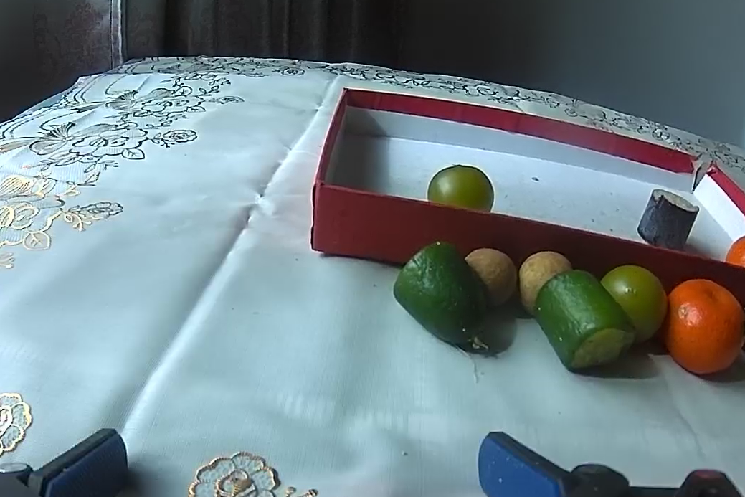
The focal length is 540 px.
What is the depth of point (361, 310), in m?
0.215
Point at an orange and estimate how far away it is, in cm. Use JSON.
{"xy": [703, 330], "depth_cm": 17.8}
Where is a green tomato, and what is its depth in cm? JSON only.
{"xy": [459, 185], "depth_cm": 25.1}
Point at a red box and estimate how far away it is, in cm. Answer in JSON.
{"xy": [360, 217], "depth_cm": 22.9}
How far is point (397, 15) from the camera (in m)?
1.191
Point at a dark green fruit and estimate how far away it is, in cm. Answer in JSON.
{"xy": [439, 289], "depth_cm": 19.3}
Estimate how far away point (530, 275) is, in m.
0.207
